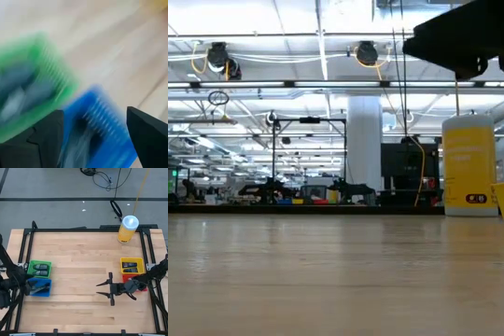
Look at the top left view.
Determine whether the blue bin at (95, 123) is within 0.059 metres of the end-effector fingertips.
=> No
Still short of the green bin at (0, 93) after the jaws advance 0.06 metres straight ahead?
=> Yes
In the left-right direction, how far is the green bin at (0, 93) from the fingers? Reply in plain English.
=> From here, 0.133 metres to the left.
